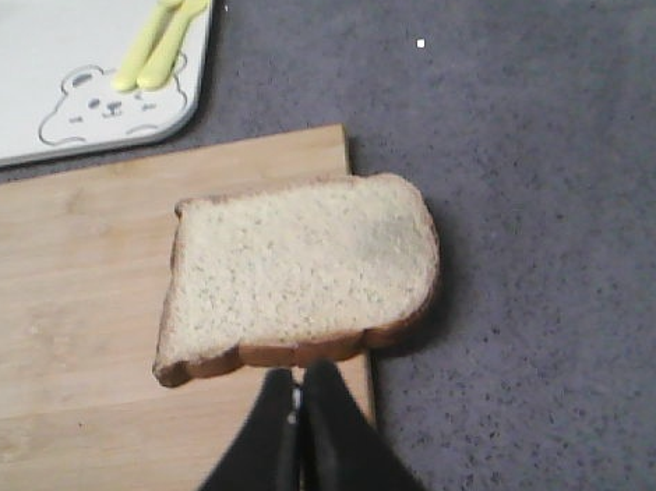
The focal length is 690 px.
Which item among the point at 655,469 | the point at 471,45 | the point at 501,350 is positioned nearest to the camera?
the point at 655,469

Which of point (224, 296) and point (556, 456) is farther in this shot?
point (224, 296)

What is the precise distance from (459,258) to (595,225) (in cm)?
7.0

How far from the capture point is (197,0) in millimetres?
565

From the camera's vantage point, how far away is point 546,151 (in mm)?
400

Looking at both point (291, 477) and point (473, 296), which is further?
point (473, 296)

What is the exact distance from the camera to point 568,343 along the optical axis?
0.325m

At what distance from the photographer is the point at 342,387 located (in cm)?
10.4

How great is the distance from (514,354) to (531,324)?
1.9 centimetres

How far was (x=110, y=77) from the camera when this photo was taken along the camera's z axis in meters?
0.525

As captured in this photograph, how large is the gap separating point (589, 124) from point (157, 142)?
0.277 m

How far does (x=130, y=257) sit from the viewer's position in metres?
0.390

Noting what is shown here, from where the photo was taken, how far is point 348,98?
18.23 inches

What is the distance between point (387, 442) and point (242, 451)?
237 mm

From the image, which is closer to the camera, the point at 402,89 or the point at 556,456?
the point at 556,456

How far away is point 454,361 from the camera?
1.083 ft

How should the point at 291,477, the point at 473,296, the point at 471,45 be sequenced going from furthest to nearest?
the point at 471,45
the point at 473,296
the point at 291,477

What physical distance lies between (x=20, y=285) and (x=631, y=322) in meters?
0.324

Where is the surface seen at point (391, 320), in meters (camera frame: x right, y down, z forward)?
(0.029, 0.034, 0.313)

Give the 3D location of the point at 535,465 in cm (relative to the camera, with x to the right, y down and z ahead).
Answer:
(8.6, 9.1, 29.4)

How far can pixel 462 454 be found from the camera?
302 mm

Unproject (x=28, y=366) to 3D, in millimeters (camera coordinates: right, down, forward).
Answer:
(-156, 63, 356)

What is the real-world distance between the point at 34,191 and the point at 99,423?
183 millimetres
